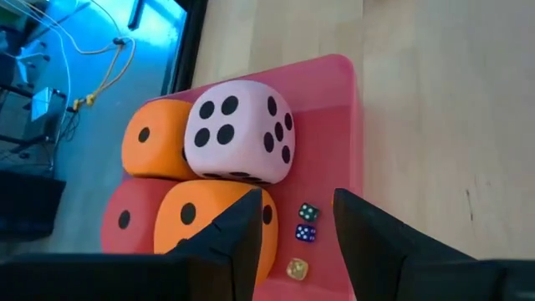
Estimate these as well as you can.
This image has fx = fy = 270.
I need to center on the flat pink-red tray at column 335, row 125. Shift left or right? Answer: Right for the flat pink-red tray at column 335, row 125.
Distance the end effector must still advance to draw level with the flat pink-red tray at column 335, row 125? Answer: 0.158 metres from the fingertips.
